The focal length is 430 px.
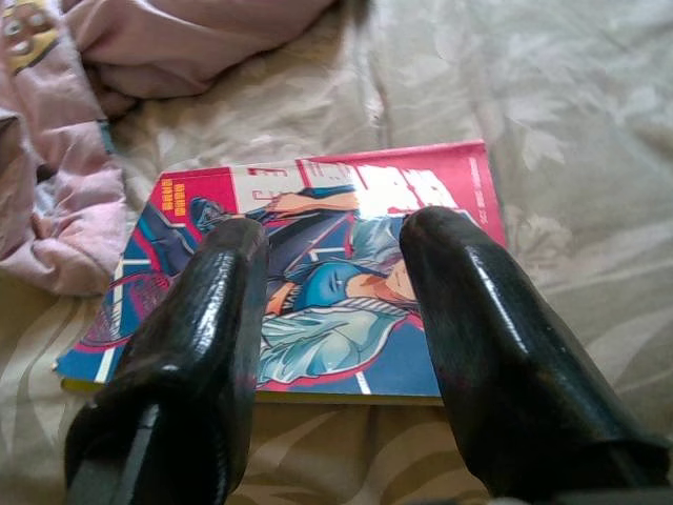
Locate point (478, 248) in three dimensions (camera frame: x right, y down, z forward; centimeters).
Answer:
(2.5, 0.1, 7.3)

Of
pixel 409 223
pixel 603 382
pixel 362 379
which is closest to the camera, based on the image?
pixel 603 382

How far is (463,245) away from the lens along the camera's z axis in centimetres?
7.5

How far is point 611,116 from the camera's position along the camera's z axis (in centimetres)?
22.3

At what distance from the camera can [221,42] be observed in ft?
1.01

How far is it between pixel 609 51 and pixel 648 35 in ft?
0.09

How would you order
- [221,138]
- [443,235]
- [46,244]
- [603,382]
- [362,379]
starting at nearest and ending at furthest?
[603,382], [443,235], [362,379], [46,244], [221,138]

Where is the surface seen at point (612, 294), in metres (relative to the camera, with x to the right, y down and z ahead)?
(0.111, 0.019, 0.165)

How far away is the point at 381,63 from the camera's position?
0.979 feet

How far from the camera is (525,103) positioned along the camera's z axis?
24.2cm

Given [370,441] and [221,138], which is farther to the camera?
[221,138]

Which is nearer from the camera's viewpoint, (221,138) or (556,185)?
(556,185)

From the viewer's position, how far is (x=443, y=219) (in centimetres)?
8.9

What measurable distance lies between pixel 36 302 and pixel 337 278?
0.16 metres

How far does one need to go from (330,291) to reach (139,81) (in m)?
0.24

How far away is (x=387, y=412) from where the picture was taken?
0.16 meters

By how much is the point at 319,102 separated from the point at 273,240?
126 mm

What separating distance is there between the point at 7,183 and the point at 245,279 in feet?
0.72

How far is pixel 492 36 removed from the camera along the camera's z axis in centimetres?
29.2

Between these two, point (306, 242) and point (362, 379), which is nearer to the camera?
point (362, 379)

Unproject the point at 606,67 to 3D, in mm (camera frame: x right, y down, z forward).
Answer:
(162, -106, 248)

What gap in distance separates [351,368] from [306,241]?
2.69 inches

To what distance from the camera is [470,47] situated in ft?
0.95
